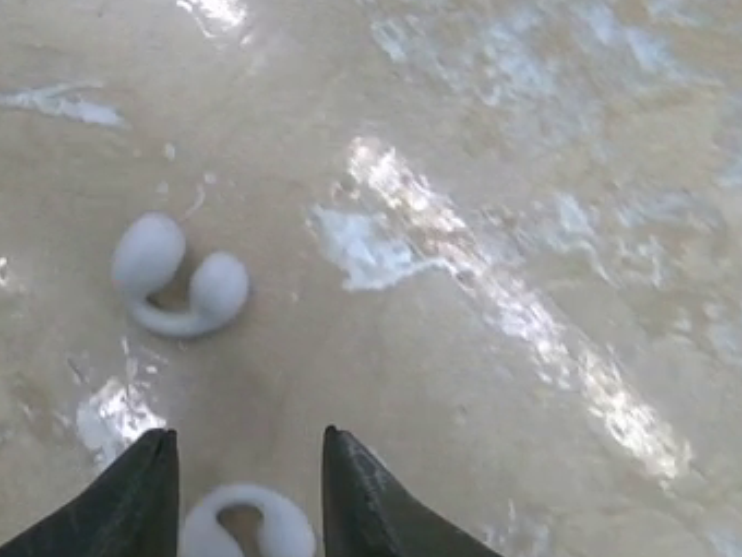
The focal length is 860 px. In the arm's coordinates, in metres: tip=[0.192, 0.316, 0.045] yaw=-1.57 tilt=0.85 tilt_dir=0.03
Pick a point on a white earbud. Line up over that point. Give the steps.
White earbud: at (147, 256)
Going straight down, the gripper lands at: (255, 424)
Gap right in the image ~ -0.020 m
Gap up in the image ~ 0.034 m
Image right, in the arm's axes = (cos(yaw), sin(yaw)) = (cos(-1.57), sin(-1.57)) = (0.001, -1.000)
Image up, in the arm's axes = (-sin(yaw), cos(yaw)) = (1.000, 0.001)
Move = gap right * image right + gap up * image up = -0.020 * (0.001, -1.000) + 0.034 * (1.000, 0.001) = (0.034, 0.020) m
New position = tip + move = (0.192, 0.316) + (0.034, 0.020) = (0.226, 0.336) m
Length of the move = sqrt(0.034**2 + 0.020**2) = 0.039 m
Lined up before the move (within 0.02 m)? 0.039 >= 0.02, so no
